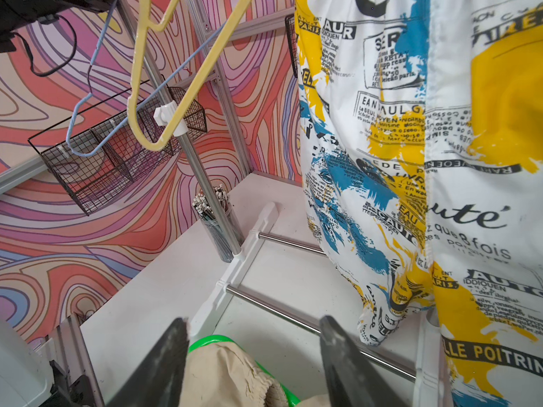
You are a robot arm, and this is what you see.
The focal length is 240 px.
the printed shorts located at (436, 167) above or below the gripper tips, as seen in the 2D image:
above
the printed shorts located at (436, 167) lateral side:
right
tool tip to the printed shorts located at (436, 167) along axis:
12.1 cm
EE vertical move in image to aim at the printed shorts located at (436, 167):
up
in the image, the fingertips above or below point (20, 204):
below
